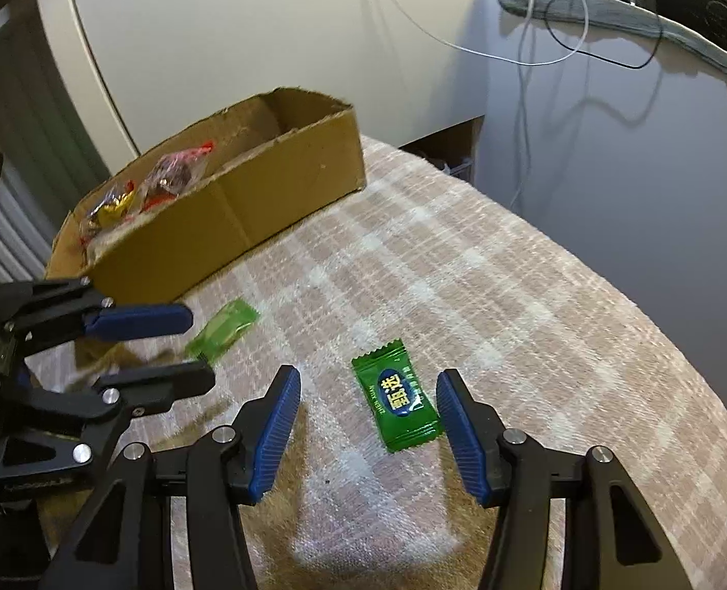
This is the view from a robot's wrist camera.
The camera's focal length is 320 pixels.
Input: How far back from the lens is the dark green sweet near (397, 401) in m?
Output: 0.126
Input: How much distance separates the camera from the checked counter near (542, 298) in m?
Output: 0.149
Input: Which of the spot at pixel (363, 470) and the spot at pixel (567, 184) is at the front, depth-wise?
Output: spot at pixel (363, 470)
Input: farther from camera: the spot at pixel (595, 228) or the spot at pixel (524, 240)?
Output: spot at pixel (595, 228)
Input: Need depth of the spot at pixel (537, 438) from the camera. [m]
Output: 0.110
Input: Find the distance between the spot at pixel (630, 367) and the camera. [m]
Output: 0.115
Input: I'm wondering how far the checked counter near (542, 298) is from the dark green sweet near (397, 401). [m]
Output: 0.094
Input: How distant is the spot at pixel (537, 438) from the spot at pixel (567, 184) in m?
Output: 0.584
